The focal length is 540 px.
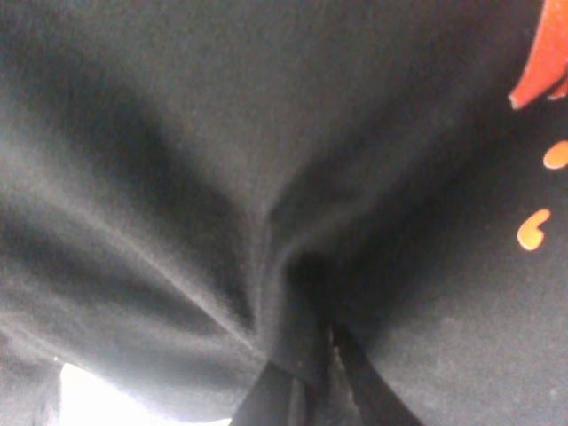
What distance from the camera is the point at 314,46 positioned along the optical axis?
0.271 feet

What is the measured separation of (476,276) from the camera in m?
0.10

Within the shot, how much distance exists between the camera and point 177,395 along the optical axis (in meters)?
0.13

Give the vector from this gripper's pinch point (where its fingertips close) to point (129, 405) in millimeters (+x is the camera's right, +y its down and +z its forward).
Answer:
(-41, 15, 5)

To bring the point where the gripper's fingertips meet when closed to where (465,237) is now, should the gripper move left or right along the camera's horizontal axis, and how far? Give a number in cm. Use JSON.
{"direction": "right", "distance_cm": 3.0}

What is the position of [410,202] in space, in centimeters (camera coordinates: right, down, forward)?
(2.2, -0.2, 9.9)

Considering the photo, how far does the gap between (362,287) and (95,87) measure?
6.1 centimetres

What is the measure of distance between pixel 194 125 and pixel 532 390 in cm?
9.3

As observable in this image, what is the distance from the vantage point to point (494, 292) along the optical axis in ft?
0.35

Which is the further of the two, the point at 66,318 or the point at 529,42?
the point at 66,318

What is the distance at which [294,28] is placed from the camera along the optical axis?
8.1cm

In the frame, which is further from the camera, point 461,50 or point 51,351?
point 51,351

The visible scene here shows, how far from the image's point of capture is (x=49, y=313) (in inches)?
4.46

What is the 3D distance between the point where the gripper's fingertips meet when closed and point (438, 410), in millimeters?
34

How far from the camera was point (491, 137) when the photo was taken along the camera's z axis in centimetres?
9.3

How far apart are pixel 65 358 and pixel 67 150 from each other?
0.176 ft

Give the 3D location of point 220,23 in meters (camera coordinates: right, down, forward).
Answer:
(-0.010, -0.029, 0.081)

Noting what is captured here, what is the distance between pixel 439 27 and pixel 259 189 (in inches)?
1.54

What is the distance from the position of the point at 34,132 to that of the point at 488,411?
112 mm

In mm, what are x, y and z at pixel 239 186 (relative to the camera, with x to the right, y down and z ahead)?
(-9, -5, 96)

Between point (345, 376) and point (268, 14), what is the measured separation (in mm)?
64

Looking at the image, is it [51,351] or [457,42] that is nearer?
[457,42]

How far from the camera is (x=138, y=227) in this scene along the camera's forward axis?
9.9 cm

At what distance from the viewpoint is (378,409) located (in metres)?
0.09
